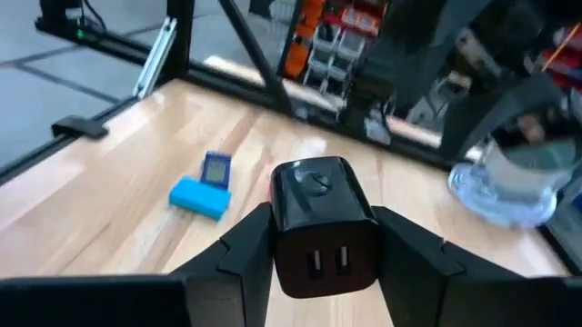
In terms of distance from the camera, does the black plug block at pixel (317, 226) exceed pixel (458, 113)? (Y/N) N.
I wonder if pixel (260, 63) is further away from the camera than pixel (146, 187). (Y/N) Y.
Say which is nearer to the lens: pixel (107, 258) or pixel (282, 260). The nearer one is pixel (282, 260).
